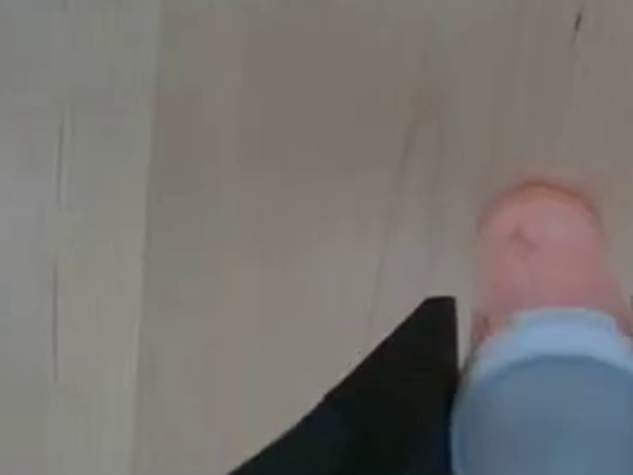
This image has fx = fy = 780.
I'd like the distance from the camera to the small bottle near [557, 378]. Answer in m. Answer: 0.083m.
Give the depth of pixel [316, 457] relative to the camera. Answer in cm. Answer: 6.6cm.
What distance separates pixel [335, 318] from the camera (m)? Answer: 0.159m.
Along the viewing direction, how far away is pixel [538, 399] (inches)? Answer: 3.3in.
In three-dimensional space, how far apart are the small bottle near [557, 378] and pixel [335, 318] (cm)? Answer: 7.9cm.
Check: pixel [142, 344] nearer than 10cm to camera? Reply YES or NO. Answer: NO.
